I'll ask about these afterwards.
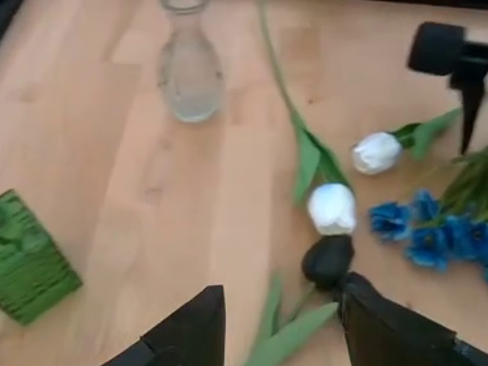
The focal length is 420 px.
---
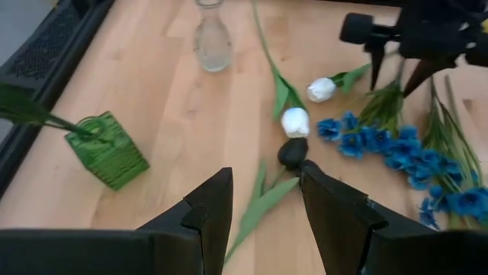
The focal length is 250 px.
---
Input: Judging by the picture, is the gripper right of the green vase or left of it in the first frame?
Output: Right
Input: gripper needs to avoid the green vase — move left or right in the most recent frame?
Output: Right
